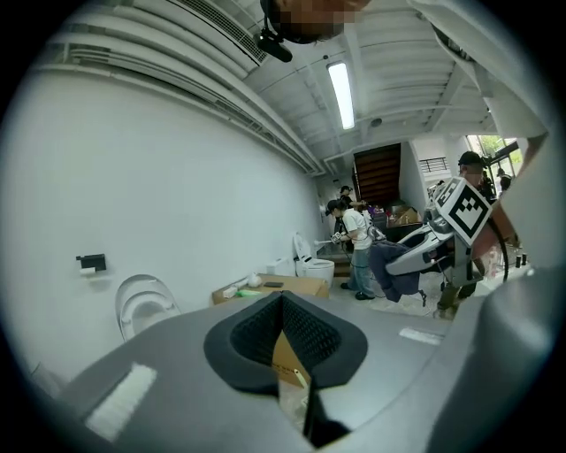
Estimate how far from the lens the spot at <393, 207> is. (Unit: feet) 8.0
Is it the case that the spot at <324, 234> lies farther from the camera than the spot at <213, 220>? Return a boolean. true
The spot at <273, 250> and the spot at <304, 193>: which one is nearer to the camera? spot at <273, 250>
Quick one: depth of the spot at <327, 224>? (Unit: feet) 13.5
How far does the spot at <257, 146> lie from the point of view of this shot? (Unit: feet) 5.8
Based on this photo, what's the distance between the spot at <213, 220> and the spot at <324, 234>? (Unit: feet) 11.2
